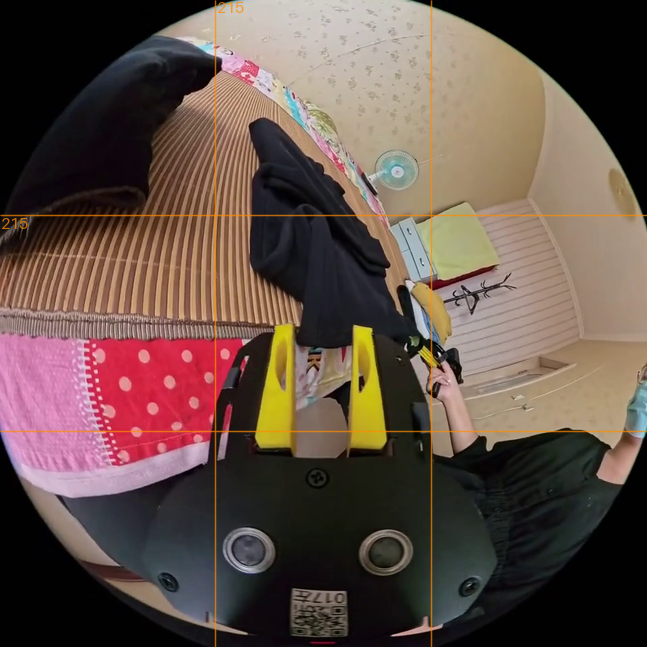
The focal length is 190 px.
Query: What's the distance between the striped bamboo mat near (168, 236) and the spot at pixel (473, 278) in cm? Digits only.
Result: 297.5
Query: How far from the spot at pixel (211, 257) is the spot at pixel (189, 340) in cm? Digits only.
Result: 7.2
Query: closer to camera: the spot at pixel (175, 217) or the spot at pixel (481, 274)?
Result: spot at pixel (175, 217)
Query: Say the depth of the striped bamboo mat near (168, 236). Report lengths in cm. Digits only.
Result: 10.4
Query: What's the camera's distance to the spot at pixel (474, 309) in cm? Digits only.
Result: 201.3
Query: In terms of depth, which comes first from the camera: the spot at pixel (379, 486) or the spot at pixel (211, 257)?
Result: spot at pixel (379, 486)
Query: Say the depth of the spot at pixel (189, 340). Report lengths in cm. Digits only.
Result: 10.8
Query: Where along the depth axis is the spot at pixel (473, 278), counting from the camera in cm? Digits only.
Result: 208.1
